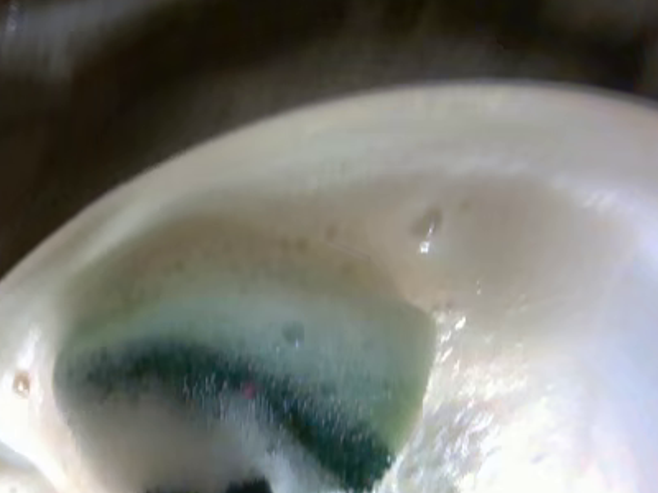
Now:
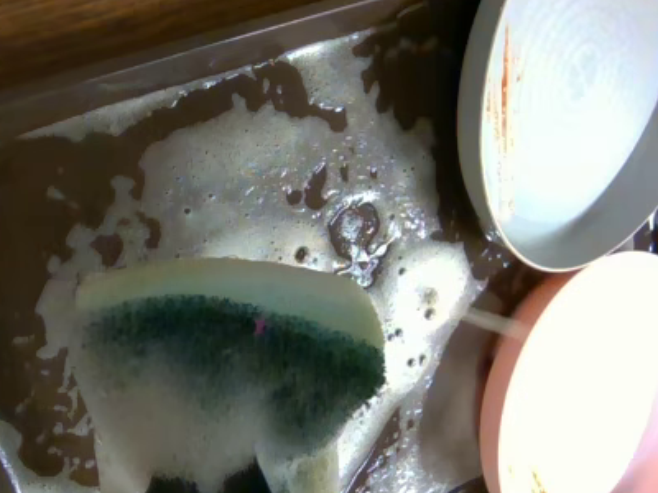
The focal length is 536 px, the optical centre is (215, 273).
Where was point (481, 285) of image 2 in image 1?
out of view
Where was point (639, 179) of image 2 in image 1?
out of view
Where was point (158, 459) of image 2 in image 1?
moved
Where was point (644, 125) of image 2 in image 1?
out of view
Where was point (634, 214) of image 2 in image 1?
out of view
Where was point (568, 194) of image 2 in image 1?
out of view
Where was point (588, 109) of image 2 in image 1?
out of view
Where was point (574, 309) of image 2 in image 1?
out of view
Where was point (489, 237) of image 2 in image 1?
out of view
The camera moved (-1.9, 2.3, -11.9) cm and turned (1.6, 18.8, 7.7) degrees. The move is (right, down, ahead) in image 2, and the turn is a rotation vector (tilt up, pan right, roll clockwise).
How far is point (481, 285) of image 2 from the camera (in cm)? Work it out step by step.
In image 1: out of view, so can't triangulate
Estimated depth ~ 26.0 cm
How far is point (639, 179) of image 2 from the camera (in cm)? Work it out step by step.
In image 1: out of view, so can't triangulate
Estimated depth ~ 28.8 cm
